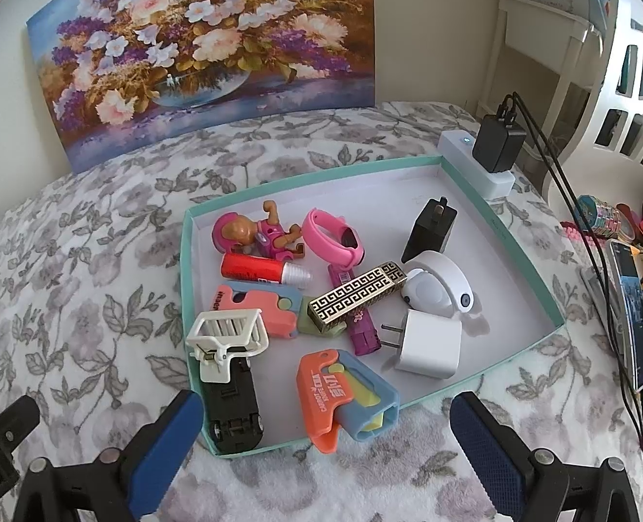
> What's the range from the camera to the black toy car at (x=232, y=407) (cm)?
About 16.9 centimetres.
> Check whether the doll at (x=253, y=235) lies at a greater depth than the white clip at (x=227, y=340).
Yes.
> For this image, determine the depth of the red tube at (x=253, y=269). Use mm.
Estimated at 233 millimetres.
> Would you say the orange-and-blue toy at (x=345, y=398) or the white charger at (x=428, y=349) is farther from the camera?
The white charger sits farther back.
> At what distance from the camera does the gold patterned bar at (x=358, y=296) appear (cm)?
21.0 centimetres.
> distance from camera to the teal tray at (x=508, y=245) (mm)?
Maybe 250 millimetres.
